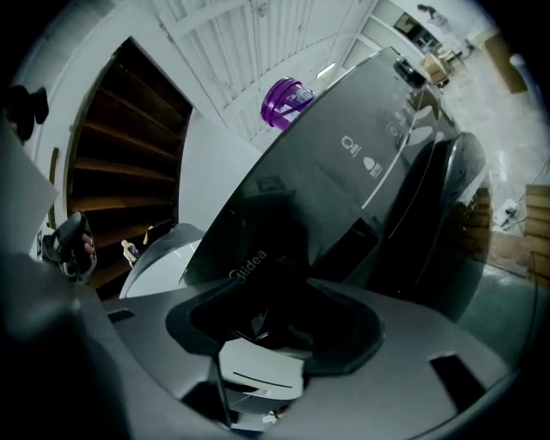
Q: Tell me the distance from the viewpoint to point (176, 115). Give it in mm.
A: Estimated at 1111 millimetres.
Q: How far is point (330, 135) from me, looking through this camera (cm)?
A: That's 8.9 centimetres.
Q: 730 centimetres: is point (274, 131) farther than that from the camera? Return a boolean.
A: False
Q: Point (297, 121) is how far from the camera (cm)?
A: 8.9 centimetres.
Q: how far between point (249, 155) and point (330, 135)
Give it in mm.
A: approx 1619 millimetres
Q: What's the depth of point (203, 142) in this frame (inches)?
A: Looks like 56.1 inches.
